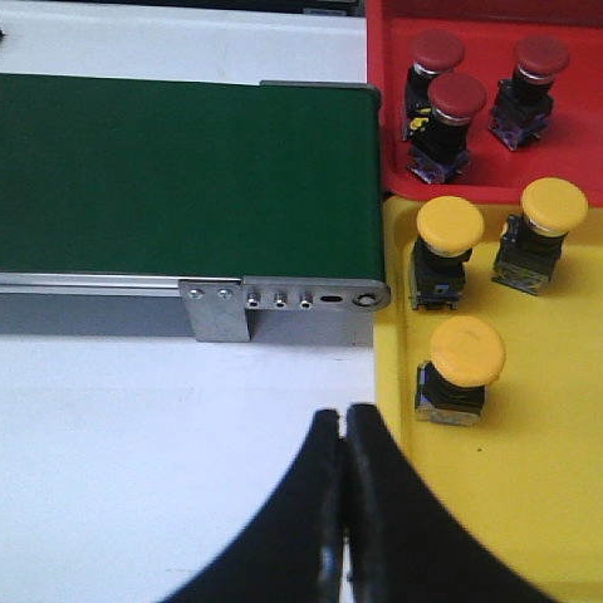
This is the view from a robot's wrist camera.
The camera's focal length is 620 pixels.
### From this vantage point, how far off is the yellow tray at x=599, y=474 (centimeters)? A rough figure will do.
35 centimeters

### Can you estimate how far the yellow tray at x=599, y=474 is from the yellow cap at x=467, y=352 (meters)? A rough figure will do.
0.12 meters

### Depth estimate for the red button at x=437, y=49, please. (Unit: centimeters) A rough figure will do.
42 centimeters

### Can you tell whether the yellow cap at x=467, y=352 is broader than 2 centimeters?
yes

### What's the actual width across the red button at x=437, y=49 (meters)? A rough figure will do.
0.04 meters

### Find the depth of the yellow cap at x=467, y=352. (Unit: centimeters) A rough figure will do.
30 centimeters

